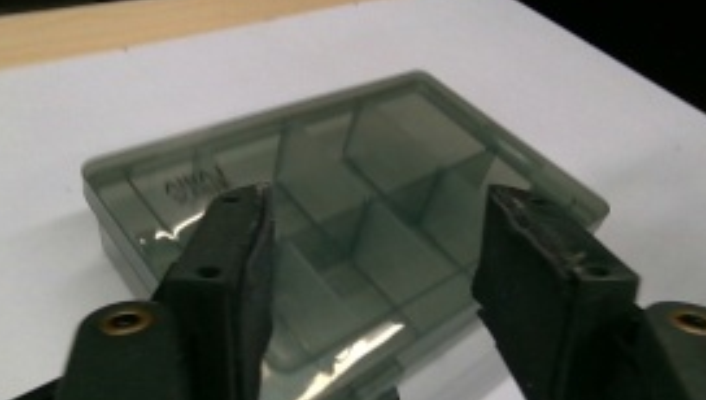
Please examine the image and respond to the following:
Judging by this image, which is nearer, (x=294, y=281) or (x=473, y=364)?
(x=294, y=281)

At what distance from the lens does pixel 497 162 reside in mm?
307

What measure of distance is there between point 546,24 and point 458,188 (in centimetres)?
35.8

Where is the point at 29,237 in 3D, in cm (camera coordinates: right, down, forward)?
(-14.2, 1.7, 24.2)

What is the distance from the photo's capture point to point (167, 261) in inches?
7.68

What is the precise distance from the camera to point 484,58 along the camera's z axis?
0.47 metres

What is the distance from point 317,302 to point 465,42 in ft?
1.14

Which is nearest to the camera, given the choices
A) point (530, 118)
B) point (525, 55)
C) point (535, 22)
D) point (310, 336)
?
point (310, 336)

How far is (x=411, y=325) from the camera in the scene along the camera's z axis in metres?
0.19

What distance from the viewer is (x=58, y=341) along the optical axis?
210 mm

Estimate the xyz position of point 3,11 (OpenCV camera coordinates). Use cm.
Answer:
(-94.4, -50.8, 151.4)

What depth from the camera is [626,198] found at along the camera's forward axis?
368mm

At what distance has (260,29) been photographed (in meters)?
0.42

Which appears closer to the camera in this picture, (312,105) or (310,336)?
(310,336)

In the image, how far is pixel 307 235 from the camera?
228 millimetres

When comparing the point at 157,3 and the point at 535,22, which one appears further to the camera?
the point at 535,22

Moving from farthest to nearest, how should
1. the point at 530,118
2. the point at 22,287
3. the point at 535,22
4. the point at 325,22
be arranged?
the point at 535,22
the point at 325,22
the point at 530,118
the point at 22,287

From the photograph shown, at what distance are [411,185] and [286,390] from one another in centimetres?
12.6

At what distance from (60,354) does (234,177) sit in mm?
101

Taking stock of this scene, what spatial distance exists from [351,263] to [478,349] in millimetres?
70

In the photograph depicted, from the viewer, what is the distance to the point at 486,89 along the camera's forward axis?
0.43 meters

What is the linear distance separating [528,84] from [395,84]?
0.588 feet

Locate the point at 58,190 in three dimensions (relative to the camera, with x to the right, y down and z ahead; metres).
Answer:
(-0.141, -0.004, 0.265)
